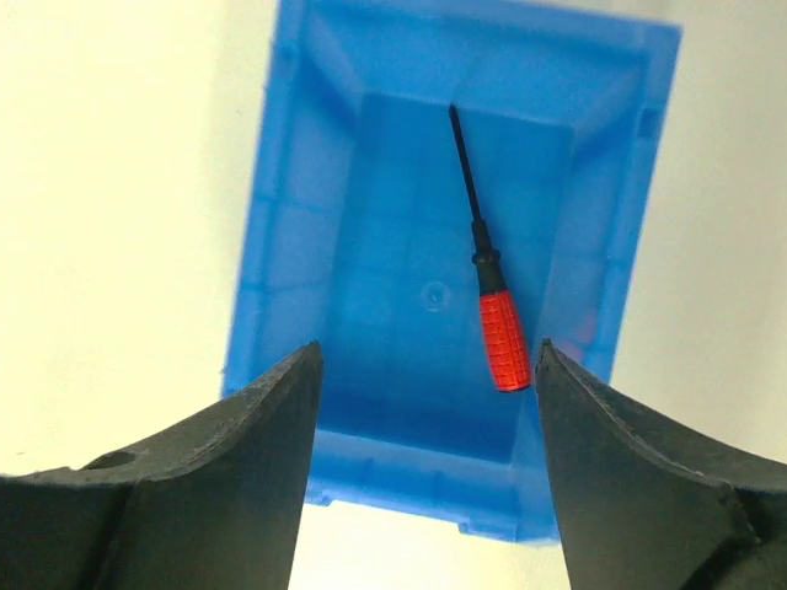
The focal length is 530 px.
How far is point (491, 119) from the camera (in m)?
0.298
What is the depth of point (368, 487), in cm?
27.6
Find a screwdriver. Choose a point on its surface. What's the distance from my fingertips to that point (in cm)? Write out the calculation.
Where the fingertips would meet: at (429, 355), depth ≈ 14.9 cm
Screwdriver: at (501, 325), depth ≈ 29.4 cm
Forward = object depth − fingertip depth = 29.4 − 14.9 = 14.5 cm
Right of the fingertips ≈ 3.8 cm
Down from the fingertips ≈ 0.0 cm
Distance = √(forward² + right² + down²) = √(14.5² + 3.8² + 0.0²) = 15.0 cm
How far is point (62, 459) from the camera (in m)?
0.330
